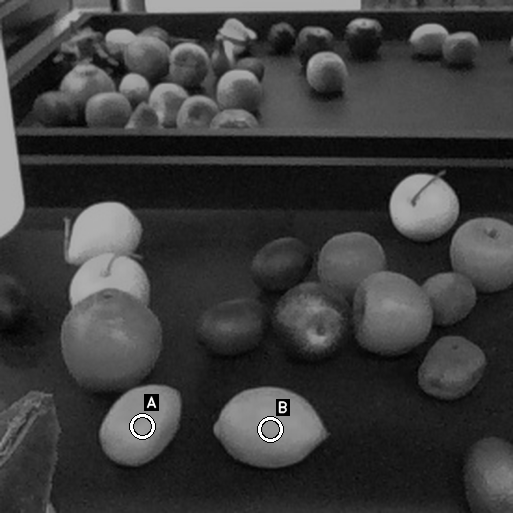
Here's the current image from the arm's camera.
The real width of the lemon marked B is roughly 8.1 centimetres.
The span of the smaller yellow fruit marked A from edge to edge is 8.0 centimetres.
